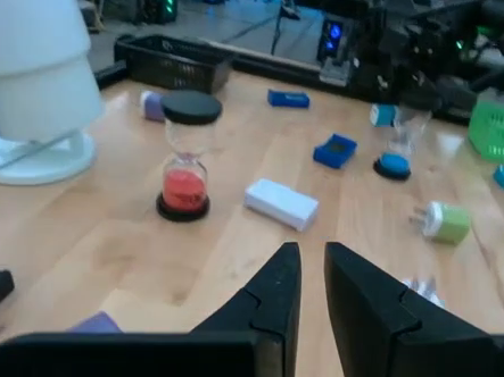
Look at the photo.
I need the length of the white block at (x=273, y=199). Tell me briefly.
I'd guess 6.4 centimetres.
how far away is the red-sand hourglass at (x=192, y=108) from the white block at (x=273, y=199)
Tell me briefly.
Roughly 11.1 centimetres.
